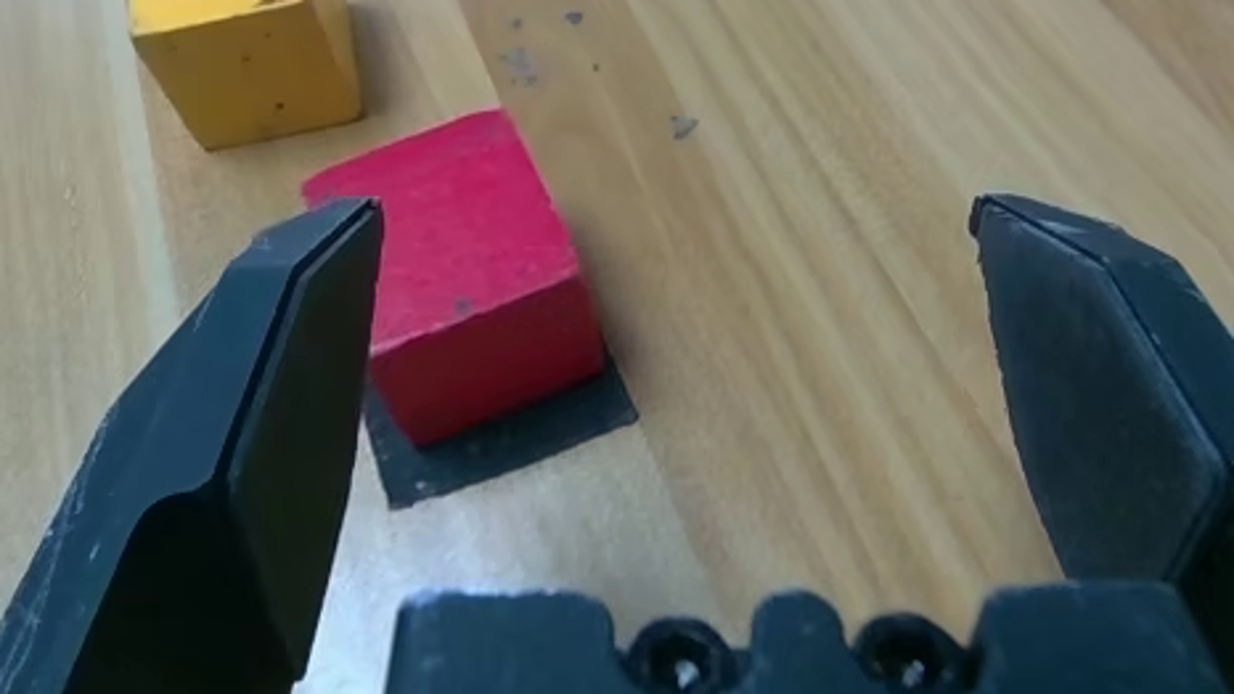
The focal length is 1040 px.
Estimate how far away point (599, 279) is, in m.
0.21
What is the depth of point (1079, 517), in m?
0.09
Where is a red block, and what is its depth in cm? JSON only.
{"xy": [485, 327], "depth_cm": 16.5}
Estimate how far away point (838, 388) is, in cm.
19.0
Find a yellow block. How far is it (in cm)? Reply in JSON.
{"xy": [239, 9], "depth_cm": 20.3}
